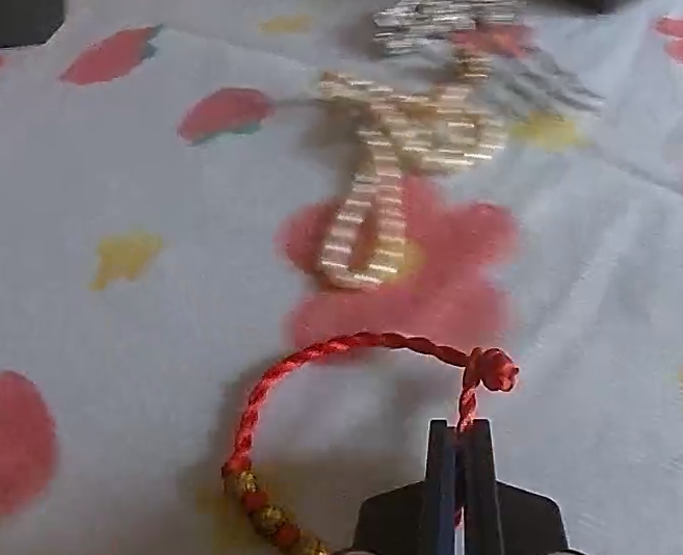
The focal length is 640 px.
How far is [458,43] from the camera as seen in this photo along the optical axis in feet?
0.786

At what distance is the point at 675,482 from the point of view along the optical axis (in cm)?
11.8

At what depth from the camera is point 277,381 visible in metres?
0.152

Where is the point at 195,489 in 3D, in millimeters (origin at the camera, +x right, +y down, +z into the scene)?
(-34, 47, 137)

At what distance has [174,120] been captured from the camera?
9.15 inches

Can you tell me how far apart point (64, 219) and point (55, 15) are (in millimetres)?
81

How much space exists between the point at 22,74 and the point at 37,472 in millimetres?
227

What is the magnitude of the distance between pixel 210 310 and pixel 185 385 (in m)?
0.023

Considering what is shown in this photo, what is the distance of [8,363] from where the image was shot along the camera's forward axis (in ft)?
0.554

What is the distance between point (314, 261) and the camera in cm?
17.5

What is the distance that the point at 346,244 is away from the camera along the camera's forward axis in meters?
0.176

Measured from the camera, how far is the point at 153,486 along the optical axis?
0.139m

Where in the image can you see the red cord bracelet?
(348, 358)

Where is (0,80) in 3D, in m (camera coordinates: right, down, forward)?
(-0.183, -0.101, 0.292)

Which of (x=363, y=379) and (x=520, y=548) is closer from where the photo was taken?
(x=520, y=548)

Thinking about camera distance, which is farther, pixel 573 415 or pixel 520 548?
pixel 573 415

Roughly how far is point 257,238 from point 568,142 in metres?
0.101
